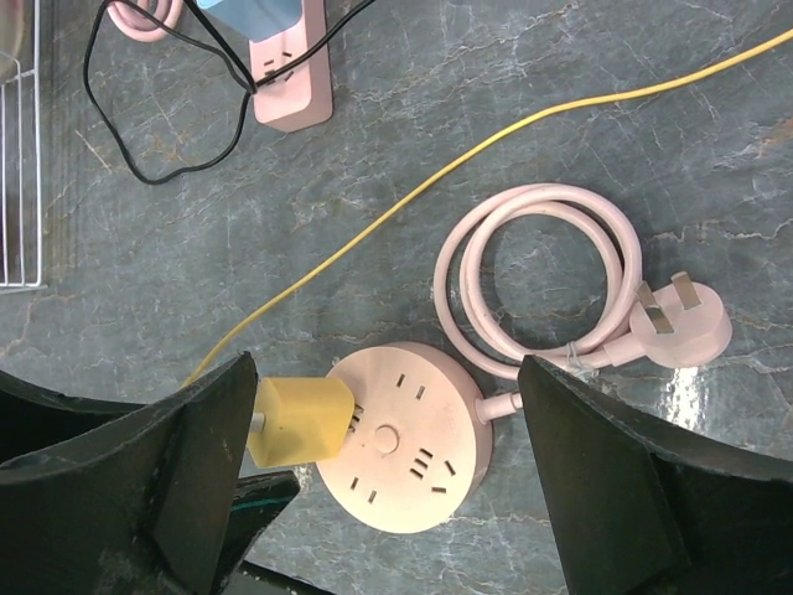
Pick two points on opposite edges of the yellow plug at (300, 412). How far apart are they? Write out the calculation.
True span ≈ 4.2 cm
Endpoints: (300, 378), (300, 462)
Apparent span = 462 - 378 = 84 px
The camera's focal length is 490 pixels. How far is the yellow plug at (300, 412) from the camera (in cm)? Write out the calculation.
Depth = focal length * true span / apparent span = 490 * 4.2 / 84 = 24.5 cm
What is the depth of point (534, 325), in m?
0.253
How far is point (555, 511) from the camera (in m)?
0.118
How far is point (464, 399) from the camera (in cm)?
24.2
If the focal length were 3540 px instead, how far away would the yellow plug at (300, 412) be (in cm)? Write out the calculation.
Depth = focal length * true span / apparent span = 3540 * 4.2 / 84 = 177.0 cm
